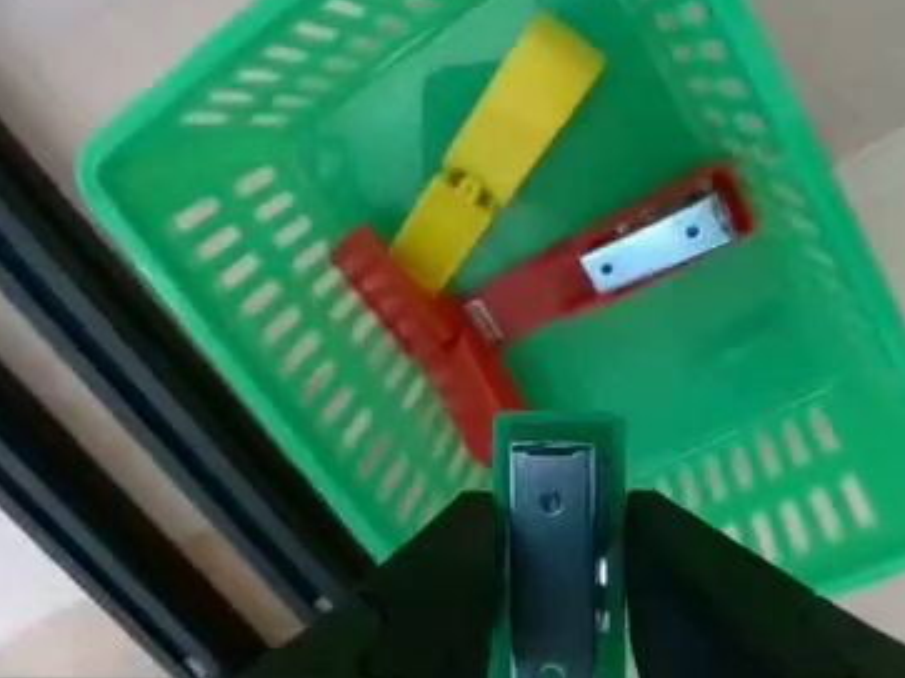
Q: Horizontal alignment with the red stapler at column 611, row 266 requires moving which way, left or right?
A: From what I can see, right.
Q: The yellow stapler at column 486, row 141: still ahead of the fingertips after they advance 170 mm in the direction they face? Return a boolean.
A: false
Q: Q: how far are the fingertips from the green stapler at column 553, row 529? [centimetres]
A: roughly 1.2 cm
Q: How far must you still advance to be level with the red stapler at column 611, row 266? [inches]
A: About 3.4 in.
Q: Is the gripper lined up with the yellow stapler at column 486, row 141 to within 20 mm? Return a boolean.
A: false
